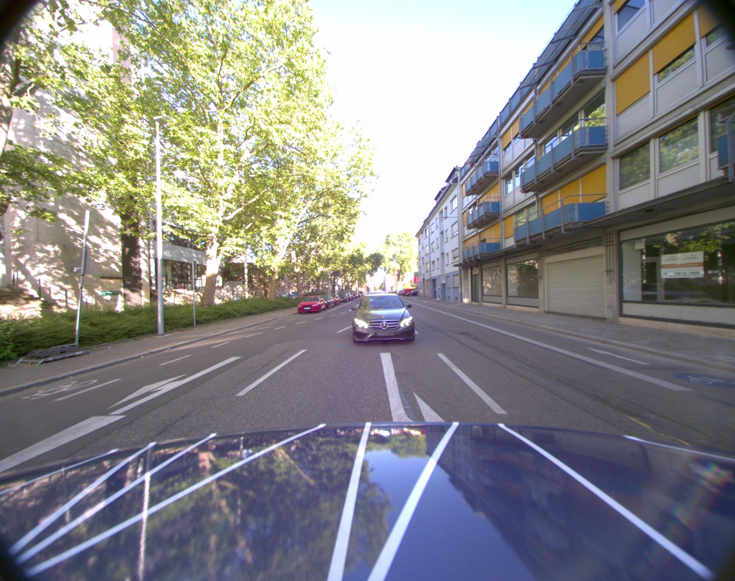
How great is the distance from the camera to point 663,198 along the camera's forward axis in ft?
25.5

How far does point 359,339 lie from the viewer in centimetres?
718

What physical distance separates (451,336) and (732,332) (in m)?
6.71

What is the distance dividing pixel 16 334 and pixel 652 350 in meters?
15.8

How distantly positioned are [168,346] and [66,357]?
2463 millimetres

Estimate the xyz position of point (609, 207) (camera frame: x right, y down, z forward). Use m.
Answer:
(8.77, -3.13, 9.41)

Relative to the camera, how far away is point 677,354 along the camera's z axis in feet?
19.3

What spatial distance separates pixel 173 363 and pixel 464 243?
79.6ft

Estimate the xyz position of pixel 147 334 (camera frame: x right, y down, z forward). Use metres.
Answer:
(-8.54, 1.59, 9.96)

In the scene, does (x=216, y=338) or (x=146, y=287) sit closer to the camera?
(x=216, y=338)

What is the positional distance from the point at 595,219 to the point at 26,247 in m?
25.8

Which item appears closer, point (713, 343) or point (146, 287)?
point (713, 343)

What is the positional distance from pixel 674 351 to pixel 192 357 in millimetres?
12583

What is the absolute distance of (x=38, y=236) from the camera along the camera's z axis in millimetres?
13250

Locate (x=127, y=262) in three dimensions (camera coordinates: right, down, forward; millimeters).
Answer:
(-16319, -2066, 17441)

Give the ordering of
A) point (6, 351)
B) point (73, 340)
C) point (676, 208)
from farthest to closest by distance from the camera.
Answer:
point (73, 340), point (676, 208), point (6, 351)

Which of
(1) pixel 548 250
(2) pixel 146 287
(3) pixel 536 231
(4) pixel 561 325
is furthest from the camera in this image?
(2) pixel 146 287

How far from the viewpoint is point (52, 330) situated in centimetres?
758

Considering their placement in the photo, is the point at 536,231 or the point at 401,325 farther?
the point at 536,231

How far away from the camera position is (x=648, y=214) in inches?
289

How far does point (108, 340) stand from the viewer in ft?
28.1

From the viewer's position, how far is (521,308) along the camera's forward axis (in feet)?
51.1

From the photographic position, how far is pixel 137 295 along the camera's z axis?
59.5ft
